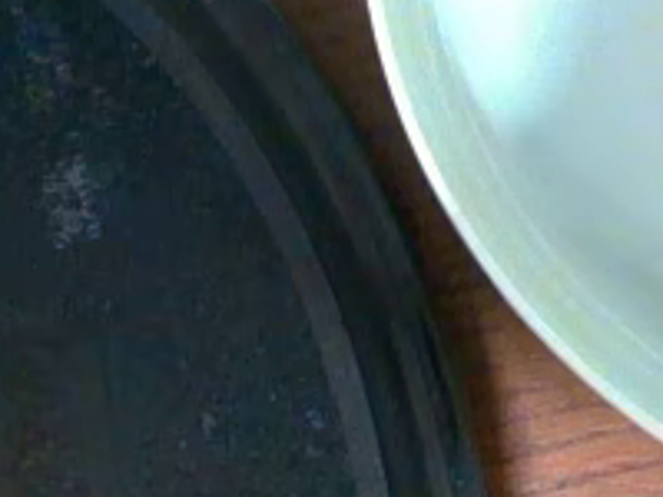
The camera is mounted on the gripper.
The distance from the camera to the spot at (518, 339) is 0.178m.
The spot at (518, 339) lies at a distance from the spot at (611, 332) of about 0.021m.
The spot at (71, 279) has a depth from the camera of 0.190m.
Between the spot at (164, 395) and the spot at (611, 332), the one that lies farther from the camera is the spot at (164, 395).
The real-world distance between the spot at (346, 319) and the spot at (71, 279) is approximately 0.051m.
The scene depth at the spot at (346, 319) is 0.176m.
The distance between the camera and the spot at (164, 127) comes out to 0.189m.
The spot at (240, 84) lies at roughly 0.183m from the camera.
